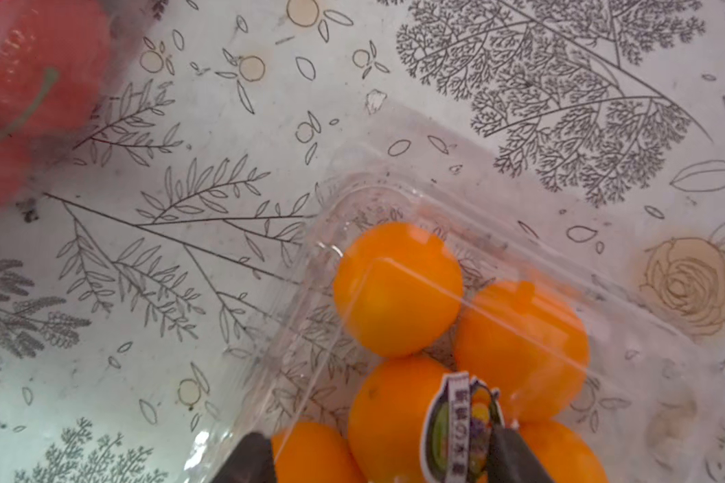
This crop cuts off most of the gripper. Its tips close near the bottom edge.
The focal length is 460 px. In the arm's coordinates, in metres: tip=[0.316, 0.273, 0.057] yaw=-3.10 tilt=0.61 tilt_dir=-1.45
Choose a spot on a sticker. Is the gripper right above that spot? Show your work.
Sticker: pixel (457, 436)
Going straight down, the gripper lands at: (381, 446)
Offset right in the image: about 0.016 m
Offset up in the image: about 0.004 m
Image right, in the arm's axes = (cos(yaw), sin(yaw)) = (cos(-3.10), sin(-3.10)) = (-0.999, -0.042)
Image up, in the arm's axes = (-sin(yaw), cos(yaw)) = (0.042, -0.999)
Move = offset right * image right + offset up * image up = 0.016 * (-0.999, -0.042) + 0.004 * (0.042, -0.999) = (-0.016, -0.005) m
Goal = tip + move = (0.316, 0.273) + (-0.016, -0.005) = (0.300, 0.268) m
Length of the move = sqrt((-0.016)^2 + (-0.005)^2) = 0.017 m
Lined up (within 0.02 m)? 0.017 < 0.02, so yes
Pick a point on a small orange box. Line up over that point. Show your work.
Small orange box: pixel (522, 340)
Going straight down, the gripper lands at: (381, 446)
Offset right in the image: about 0.034 m
Offset up in the image: about 0.021 m
Image right, in the arm's axes = (cos(yaw), sin(yaw)) = (cos(-3.10), sin(-3.10)) = (-0.999, -0.042)
Image up, in the arm's axes = (-sin(yaw), cos(yaw)) = (0.042, -0.999)
Move = offset right * image right + offset up * image up = 0.034 * (-0.999, -0.042) + 0.021 * (0.042, -0.999) = (-0.033, -0.022) m
Goal = tip + move = (0.316, 0.273) + (-0.033, -0.022) = (0.283, 0.251) m
Length of the move = sqrt((-0.033)^2 + (-0.022)^2) = 0.040 m
Already lined up (within 0.02 m)? 0.040 >= 0.02, so no
